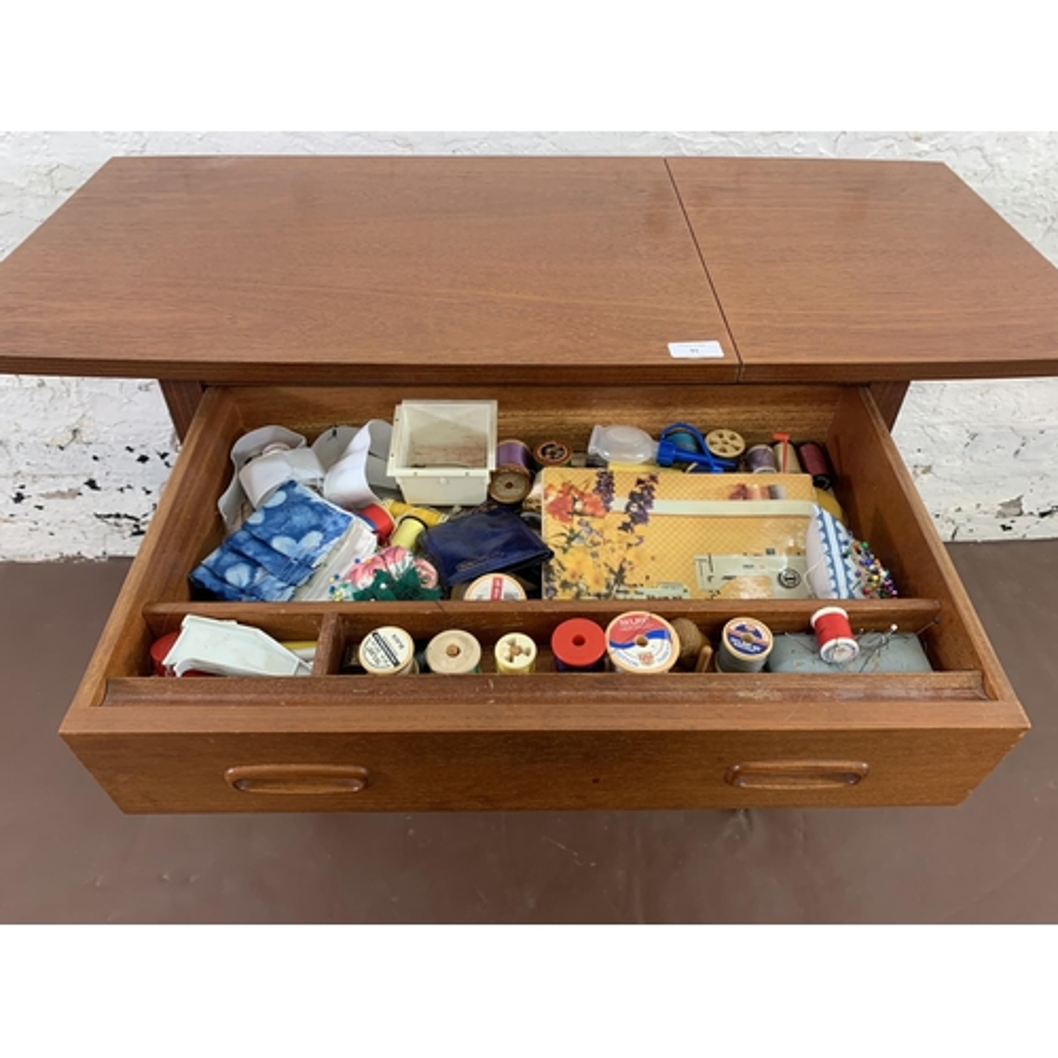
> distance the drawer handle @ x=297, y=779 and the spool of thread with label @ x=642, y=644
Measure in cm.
20.5 cm
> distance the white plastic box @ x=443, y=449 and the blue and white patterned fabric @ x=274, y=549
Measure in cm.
15.0 cm
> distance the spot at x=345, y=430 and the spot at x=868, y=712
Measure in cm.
41.9 cm
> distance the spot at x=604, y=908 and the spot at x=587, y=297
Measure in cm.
53.7 cm
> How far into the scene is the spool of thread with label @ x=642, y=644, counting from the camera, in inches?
24.8 in
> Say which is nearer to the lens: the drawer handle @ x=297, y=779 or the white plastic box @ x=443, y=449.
the drawer handle
